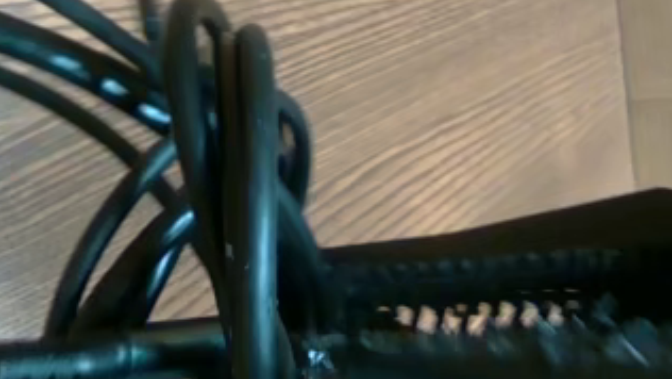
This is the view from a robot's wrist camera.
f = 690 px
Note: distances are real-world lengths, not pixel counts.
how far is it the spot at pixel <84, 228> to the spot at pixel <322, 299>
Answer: About 0.213 m.
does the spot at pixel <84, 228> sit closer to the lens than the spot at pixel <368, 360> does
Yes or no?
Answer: no
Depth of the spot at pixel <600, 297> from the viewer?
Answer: The spot at pixel <600, 297> sits about 0.130 m away.
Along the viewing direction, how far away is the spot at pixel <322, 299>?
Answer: I'd estimate 0.131 m.
